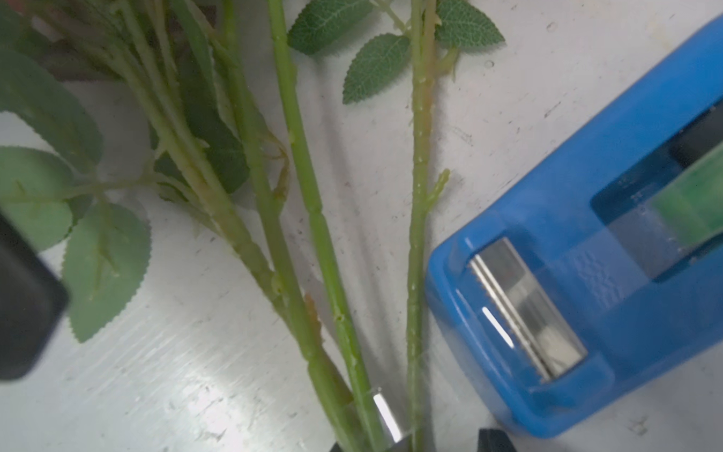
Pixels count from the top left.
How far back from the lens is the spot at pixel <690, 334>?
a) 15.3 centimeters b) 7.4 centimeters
b) 7.4 centimeters
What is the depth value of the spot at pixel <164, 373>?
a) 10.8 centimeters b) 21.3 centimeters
a) 10.8 centimeters
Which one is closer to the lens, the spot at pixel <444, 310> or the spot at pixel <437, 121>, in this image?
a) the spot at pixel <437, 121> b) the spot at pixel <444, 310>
b) the spot at pixel <444, 310>
